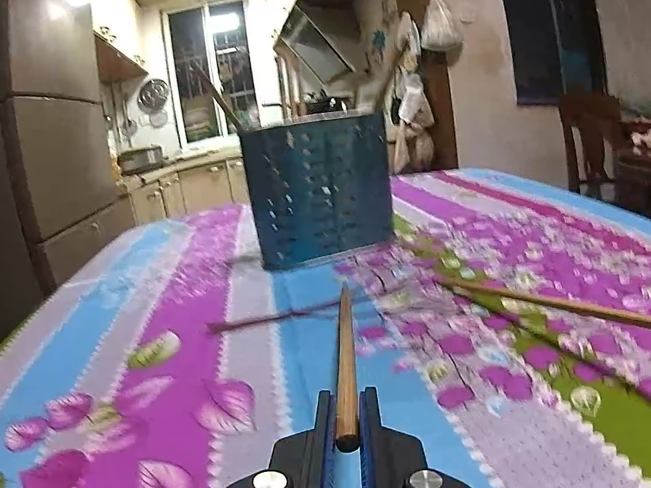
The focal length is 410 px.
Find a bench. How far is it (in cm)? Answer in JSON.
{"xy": [133, 307], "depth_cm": 36.9}
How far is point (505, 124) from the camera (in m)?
1.614
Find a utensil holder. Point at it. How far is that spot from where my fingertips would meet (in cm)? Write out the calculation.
Where the fingertips would meet: at (343, 400), depth ≈ 13.1 cm
Utensil holder: at (319, 191), depth ≈ 38.1 cm
Ahead = object depth - fingertip depth = 38.1 - 13.1 = 25.0 cm
Right of the fingertips ≈ -2.4 cm
Down from the fingertips ≈ -13.1 cm
Straight-line distance = √(ahead² + right² + down²) = √(25.0² + (-2.4)² + (-13.1)²) = 28.3 cm
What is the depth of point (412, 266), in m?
0.365
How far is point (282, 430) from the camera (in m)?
0.193
